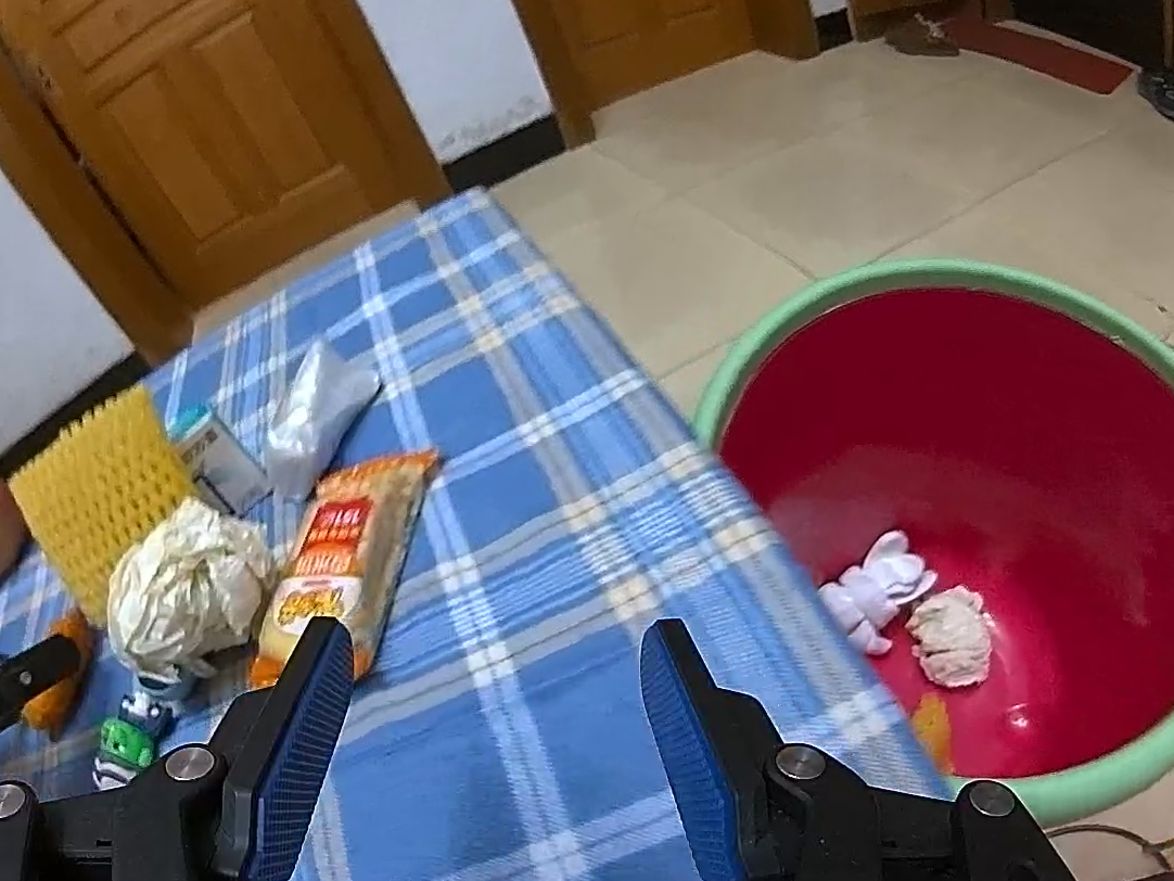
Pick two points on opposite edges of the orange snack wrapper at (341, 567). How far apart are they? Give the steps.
Real span ≈ 4.0 cm
Endpoints: (290, 552), (396, 585)
Span in the image = √((396 - 290)² + (585 - 552)²) = 111 px
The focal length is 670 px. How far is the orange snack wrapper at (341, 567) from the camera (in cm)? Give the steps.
Distance = focal length × real span / span in the image = 670 × 4.0 / 111 = 24.1 cm
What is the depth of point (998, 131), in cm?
117.3
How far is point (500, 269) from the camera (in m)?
0.350
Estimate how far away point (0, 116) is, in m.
1.141
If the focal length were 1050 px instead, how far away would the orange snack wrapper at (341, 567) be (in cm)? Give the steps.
Distance = focal length × real span / span in the image = 1050 × 4.0 / 111 = 37.8 cm
